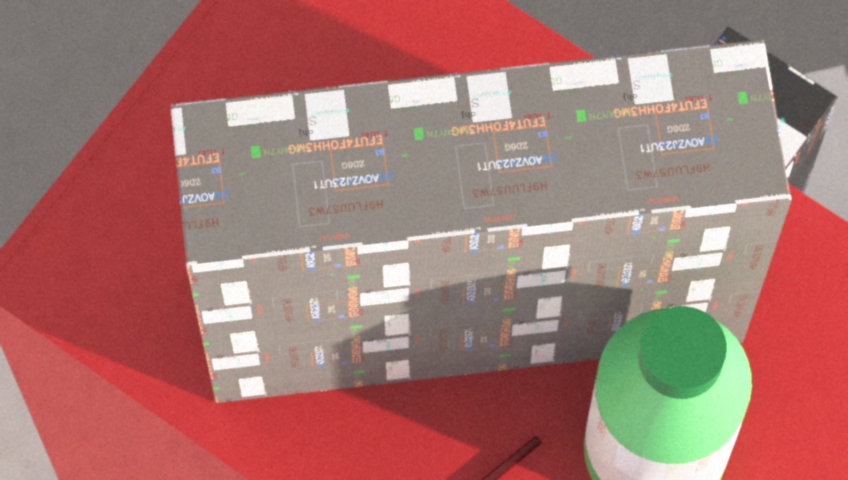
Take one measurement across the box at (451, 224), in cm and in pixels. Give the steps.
Physical size ≈ 20.7 cm
Endpoints: (186, 254), (788, 188)
Size in pixels = √((788 - 186)² + (254 - 188)²) = 606 px
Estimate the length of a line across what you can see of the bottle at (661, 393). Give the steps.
Physical size ≈ 5.6 cm
Endpoints: (593, 393), (750, 393)
Size in pixels = 750 - 593 = 157 px
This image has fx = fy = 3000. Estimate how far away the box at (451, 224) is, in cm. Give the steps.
Depth = focal length · physical size / size in pixels = 3000 · 20.7 / 606 = 102.5 cm
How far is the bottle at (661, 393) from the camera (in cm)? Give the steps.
Depth = focal length · physical size / size in pixels = 3000 · 5.6 / 157 = 107.0 cm
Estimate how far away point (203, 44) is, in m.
1.220
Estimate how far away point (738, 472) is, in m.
1.160
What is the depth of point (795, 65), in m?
2.438
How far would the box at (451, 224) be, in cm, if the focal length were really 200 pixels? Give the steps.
Depth = focal length · physical size / size in pixels = 200 · 20.7 / 606 = 6.8 cm
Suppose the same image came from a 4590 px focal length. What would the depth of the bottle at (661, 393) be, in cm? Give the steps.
Depth = focal length · physical size / size in pixels = 4590 · 5.6 / 157 = 163.7 cm
